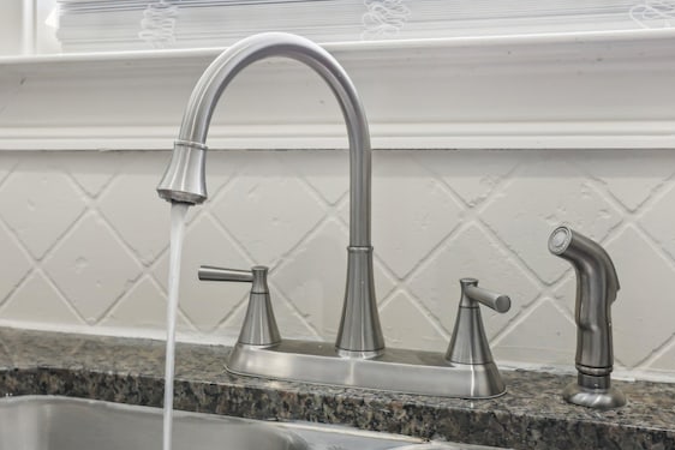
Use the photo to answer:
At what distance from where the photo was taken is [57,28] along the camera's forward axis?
0.98m

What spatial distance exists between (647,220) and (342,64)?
40 cm

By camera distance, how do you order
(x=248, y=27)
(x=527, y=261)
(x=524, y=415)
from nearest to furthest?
(x=524, y=415), (x=527, y=261), (x=248, y=27)

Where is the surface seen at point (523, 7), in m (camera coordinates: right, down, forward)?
(0.23, -0.27, 0.81)

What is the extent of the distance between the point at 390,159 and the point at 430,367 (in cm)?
27

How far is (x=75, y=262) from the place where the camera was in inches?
36.0

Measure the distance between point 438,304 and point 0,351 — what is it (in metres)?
0.54

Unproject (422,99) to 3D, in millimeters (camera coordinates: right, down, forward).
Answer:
(102, -152, 796)

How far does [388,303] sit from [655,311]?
297 millimetres

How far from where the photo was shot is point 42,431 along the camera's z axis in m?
0.73

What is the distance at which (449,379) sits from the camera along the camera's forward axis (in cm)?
66

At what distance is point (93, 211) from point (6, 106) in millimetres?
209

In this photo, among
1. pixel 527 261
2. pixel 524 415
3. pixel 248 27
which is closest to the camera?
pixel 524 415

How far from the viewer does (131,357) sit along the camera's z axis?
2.59 feet

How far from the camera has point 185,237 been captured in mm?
868

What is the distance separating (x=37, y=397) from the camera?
0.74 meters

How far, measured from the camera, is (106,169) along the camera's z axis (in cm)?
90

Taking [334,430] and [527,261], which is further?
[527,261]

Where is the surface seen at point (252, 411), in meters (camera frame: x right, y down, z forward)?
(-0.09, 0.19, 0.67)

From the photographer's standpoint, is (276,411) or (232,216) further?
(232,216)

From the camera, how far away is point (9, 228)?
938 mm

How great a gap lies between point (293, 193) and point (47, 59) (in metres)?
0.38

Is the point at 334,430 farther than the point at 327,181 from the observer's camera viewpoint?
No
